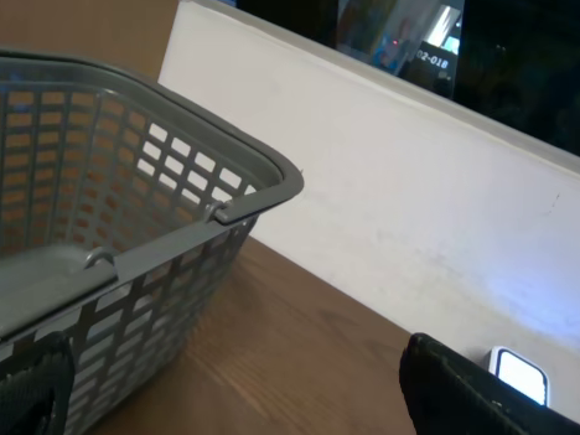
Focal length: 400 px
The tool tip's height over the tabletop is 32.4 centimeters.
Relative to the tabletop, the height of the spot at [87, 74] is 26.4 centimeters.
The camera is 39.5 centimeters above the tabletop.
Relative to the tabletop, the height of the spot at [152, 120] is 24.4 centimeters.
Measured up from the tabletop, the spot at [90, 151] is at 17.4 centimeters.
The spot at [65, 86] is 24.9 centimeters above the tabletop.
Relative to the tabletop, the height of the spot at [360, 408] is 0.0 centimeters.
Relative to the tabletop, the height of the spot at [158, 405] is 0.0 centimeters.
